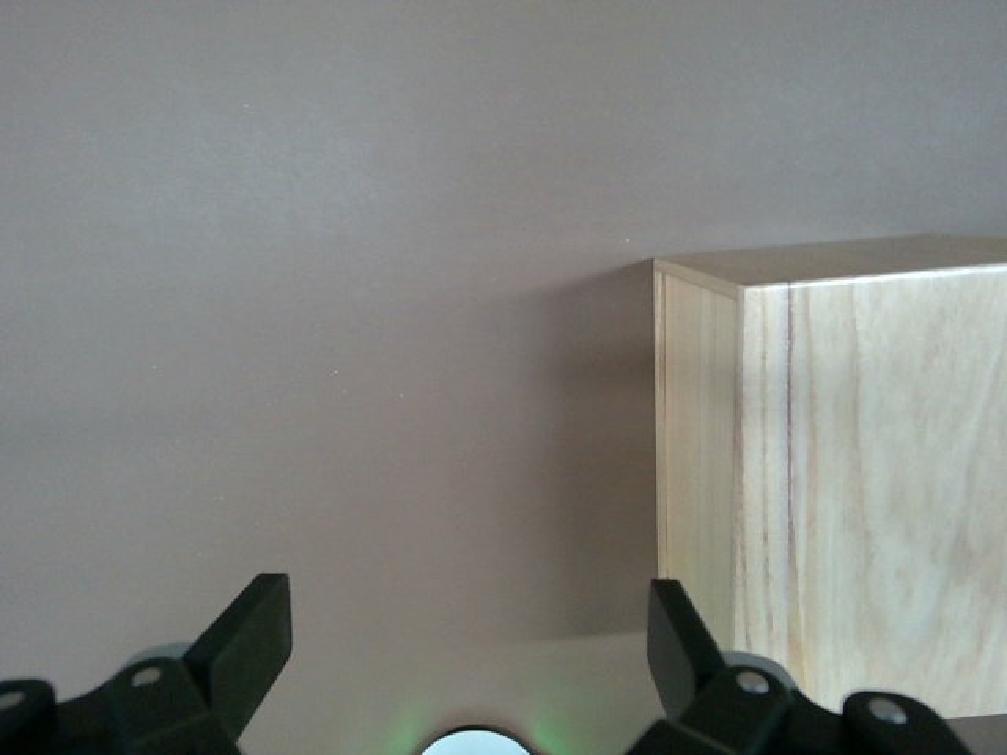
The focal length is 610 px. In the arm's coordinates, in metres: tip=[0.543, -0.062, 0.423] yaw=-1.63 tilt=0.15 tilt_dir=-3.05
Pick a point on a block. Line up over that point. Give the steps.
Block: at (834, 373)
Where the gripper would land: (486, 342)
Offset right in the picture: about 0.222 m
Offset up in the picture: about 0.010 m, after correcting for the viewing angle (in raw pixels, the point is below the landing spot)
Picture right, in the arm's axes = (cos(yaw), sin(yaw)) = (cos(-1.63), sin(-1.63)) = (-0.059, -0.998)
Picture up, in the arm's axes = (-sin(yaw), cos(yaw)) = (0.998, -0.059)
Move = offset right * picture right + offset up * picture up = 0.222 * (-0.059, -0.998) + 0.010 * (0.998, -0.059) = (-0.003, -0.222) m
Goal = tip + move = (0.543, -0.062) + (-0.003, -0.222) = (0.540, -0.284) m
Distance to move = sqrt((-0.003)^2 + (-0.222)^2) = 0.222 m
Lined up before the move (within 0.02 m)? 0.222 >= 0.02, so no
